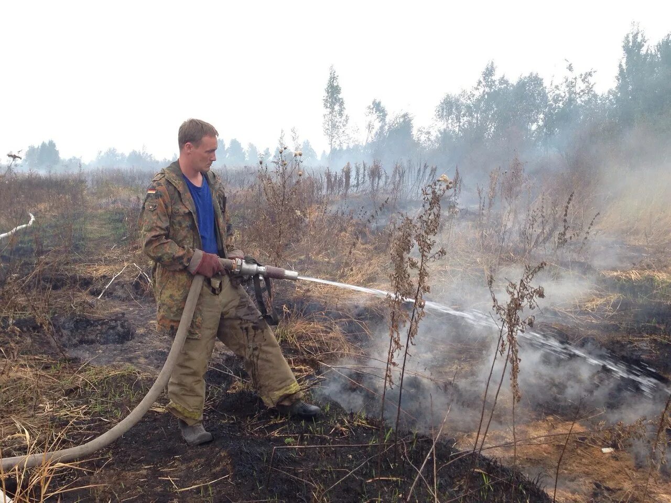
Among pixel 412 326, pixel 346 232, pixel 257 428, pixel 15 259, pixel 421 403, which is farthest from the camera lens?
pixel 346 232

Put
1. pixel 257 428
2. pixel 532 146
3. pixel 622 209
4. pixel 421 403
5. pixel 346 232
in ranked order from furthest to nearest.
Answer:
pixel 532 146
pixel 622 209
pixel 346 232
pixel 421 403
pixel 257 428

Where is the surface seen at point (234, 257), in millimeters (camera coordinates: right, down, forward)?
(-700, 38, 2840)

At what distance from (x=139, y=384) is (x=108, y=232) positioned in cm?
648

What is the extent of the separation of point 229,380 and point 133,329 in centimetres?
176

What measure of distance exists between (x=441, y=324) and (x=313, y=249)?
3.18 meters

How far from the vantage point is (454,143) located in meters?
31.9

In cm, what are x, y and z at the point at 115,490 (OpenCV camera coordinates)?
(-115, 125, 214)

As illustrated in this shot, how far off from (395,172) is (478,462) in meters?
11.6

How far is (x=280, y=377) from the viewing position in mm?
2783

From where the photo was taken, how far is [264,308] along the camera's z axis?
9.50ft

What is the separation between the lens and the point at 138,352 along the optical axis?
4039 mm

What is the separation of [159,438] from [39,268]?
9.84ft

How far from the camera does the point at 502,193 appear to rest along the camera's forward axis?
28.5 ft

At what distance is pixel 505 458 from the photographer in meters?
2.62

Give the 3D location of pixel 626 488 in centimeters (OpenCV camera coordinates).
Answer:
(171, 139, 241)

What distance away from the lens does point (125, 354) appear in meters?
3.96

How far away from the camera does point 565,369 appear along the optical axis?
13.0 ft

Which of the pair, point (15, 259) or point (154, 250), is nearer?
point (154, 250)

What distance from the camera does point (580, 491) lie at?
2.38 metres

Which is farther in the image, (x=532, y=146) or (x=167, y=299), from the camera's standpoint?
(x=532, y=146)

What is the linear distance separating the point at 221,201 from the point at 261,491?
1.83 metres
